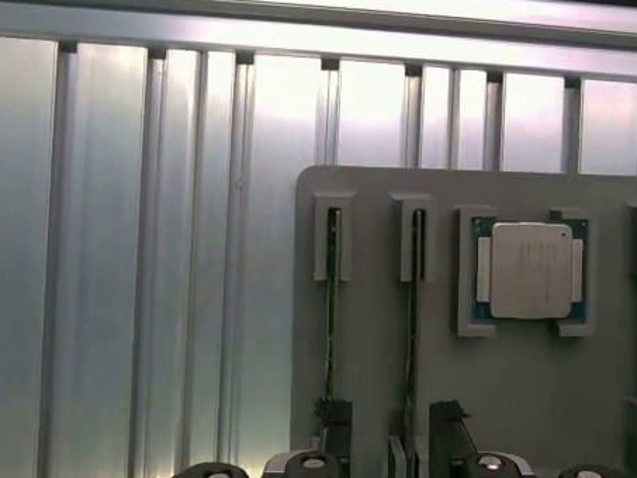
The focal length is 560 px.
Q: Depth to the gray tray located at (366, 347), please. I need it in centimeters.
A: 25.5 cm
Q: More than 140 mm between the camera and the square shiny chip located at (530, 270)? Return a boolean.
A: true
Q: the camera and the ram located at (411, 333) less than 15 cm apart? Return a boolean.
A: false
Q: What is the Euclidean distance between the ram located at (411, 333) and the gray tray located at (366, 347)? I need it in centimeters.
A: 2.2 cm
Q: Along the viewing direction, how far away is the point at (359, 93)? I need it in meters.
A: 0.259 m
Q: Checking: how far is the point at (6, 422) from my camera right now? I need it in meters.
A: 0.263 m
